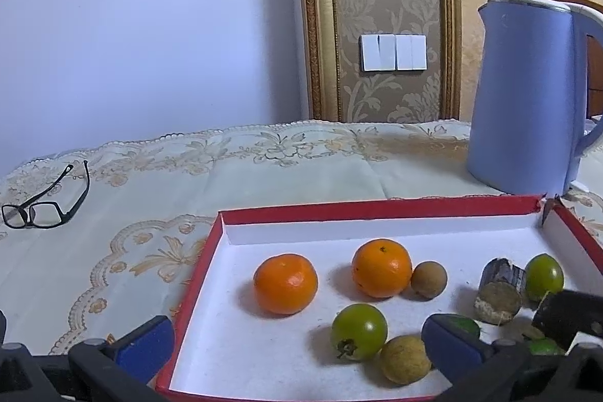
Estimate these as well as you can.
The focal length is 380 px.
Does the green fruit at (360, 326) fit in 20mm of space side to side?
=> no
Which object, the small brown round fruit at (428, 280) or the green fruit at (360, 326), has more distance to the camera?
=> the small brown round fruit
